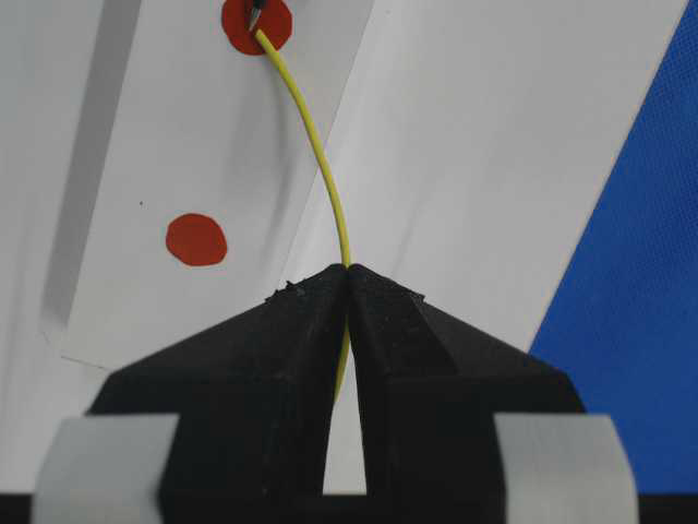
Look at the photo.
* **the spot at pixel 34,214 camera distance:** 8.2 inches
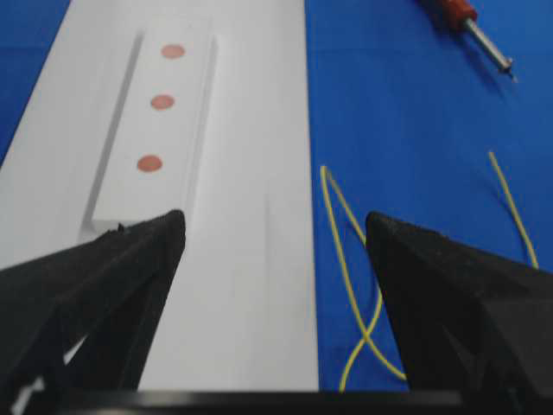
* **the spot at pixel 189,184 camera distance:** 16.1 inches
